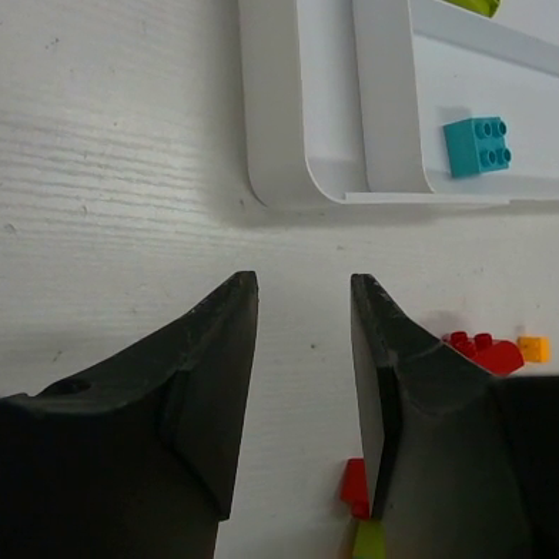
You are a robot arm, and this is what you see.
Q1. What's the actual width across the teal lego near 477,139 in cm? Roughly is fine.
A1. 3 cm.

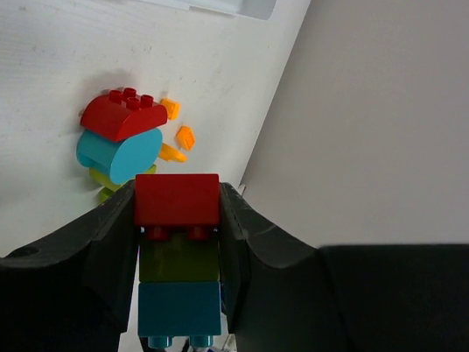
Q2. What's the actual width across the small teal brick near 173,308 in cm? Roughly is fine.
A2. 2 cm.

